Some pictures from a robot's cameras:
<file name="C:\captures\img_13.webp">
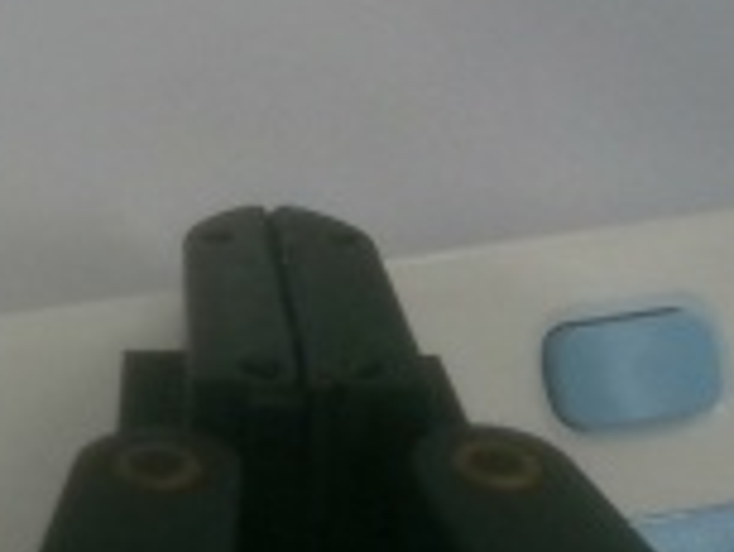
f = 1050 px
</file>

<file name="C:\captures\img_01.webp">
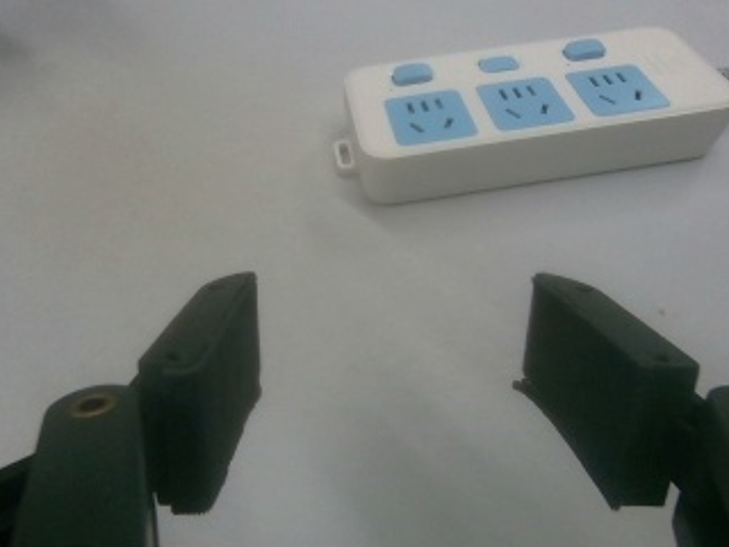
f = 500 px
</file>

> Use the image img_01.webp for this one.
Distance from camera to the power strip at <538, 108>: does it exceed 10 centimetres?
yes
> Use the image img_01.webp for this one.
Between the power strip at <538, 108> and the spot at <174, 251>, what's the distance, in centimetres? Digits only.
17.0
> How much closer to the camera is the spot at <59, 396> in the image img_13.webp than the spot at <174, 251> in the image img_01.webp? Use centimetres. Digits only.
10.6
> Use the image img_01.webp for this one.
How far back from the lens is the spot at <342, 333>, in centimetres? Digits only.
18.7
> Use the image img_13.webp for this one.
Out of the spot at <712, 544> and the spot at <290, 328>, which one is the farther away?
spot at <712, 544>
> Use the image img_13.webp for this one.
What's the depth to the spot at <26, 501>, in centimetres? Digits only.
10.6
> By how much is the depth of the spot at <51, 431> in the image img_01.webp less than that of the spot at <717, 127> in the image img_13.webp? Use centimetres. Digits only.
10.0
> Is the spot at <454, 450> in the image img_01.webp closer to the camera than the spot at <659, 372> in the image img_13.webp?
no
